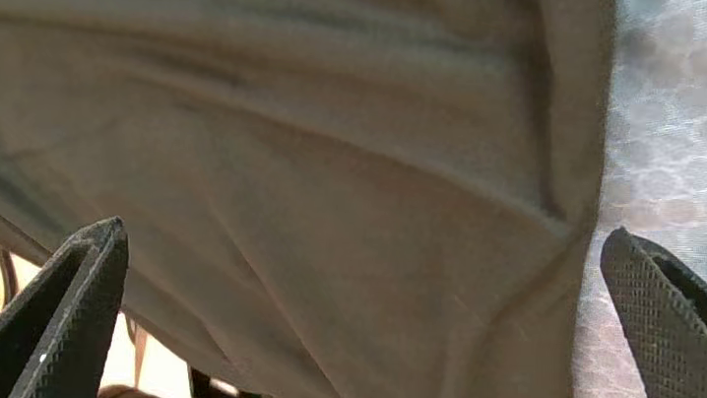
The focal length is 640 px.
> How far is the hem at (597,81) from where the picture was taken (m)? Leave out the unit.
0.126
> depth of the spot at pixel (297,137)
I need it in m. Leave out the unit.
0.176
> What's the distance from my viewpoint to the spot at pixel (357,251) (m)? Leave out the unit.
0.183
> Which one is more in the foreground, the spot at pixel (695,188) or the spot at pixel (382,217)?
spot at pixel (695,188)
> distance from camera to the spot at pixel (644,64) (m)? Leave out the unit.
0.127
> Tell me how far into the scene the spot at pixel (378,346) sits, measured from the camera. I need it in m. Leave out the unit.
0.197
> camera to the spot at pixel (412,56) distance pls
I need it in m. Leave out the unit.
0.147
